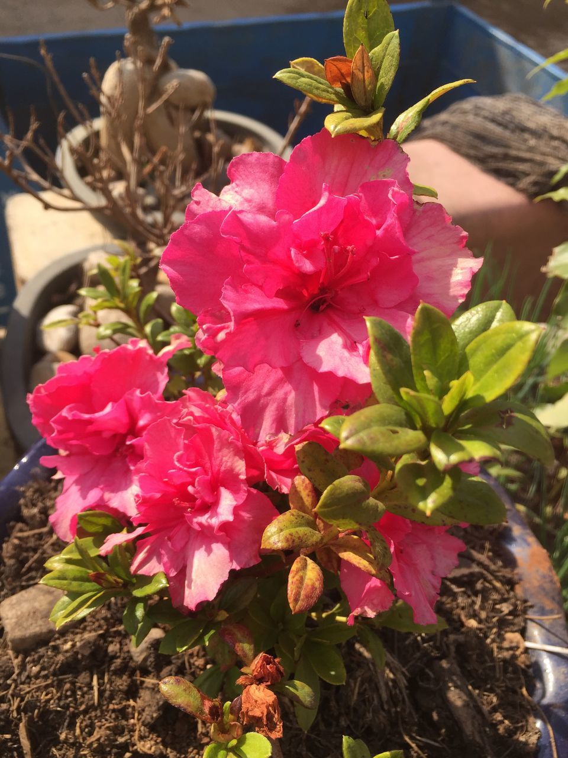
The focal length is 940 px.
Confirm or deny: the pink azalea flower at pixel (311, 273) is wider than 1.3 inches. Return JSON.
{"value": true}
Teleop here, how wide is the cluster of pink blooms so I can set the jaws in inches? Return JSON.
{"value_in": 5.0}
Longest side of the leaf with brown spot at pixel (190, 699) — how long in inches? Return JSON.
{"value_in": 0.7}
